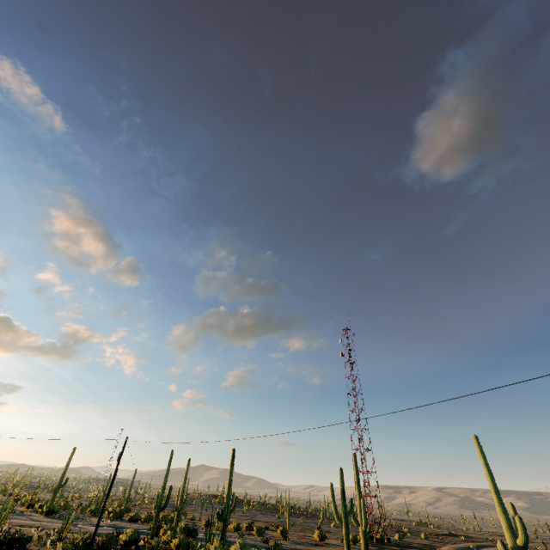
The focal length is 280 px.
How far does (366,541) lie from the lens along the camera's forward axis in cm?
2667

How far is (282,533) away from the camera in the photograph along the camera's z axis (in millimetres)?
54250

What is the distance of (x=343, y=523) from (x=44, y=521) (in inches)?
1918

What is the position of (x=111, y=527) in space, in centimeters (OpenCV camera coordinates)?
(-2597, 4001, 4362)

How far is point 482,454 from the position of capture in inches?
848

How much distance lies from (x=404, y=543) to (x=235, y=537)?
50316 millimetres

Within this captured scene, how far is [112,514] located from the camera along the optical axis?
181ft

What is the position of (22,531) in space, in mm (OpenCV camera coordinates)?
(-28777, 29267, 31375)

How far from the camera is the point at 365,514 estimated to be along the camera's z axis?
27281mm

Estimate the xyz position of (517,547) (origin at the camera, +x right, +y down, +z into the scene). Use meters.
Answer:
(15.96, 17.94, 18.08)

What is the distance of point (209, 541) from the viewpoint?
27.3 meters

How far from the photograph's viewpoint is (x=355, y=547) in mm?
53312

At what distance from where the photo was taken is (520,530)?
18.2 metres

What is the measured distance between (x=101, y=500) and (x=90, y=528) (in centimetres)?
3123

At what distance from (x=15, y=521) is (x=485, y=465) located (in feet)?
198

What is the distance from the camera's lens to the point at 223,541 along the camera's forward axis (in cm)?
2602
